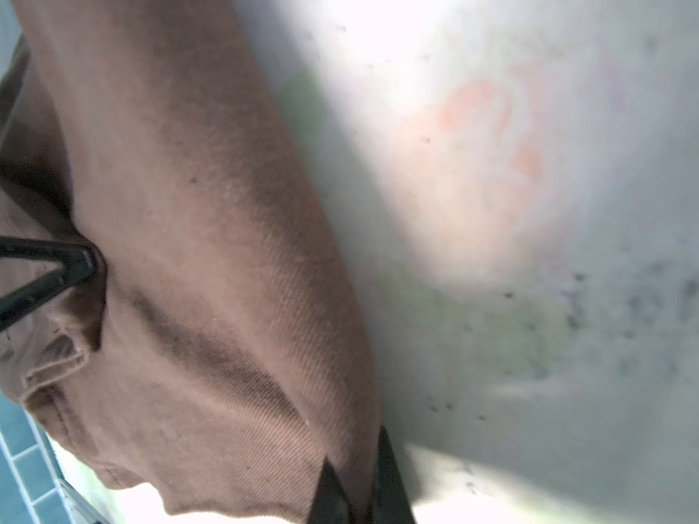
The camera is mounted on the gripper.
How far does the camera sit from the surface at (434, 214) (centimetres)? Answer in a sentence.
It's about 7.7cm away.
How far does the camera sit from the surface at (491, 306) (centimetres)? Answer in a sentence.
It's about 7.5cm away.
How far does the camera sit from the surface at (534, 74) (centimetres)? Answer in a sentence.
It's about 6.1cm away.
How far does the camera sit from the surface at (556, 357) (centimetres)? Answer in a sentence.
It's about 6.9cm away.
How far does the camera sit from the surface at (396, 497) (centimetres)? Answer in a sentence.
It's about 6.4cm away.
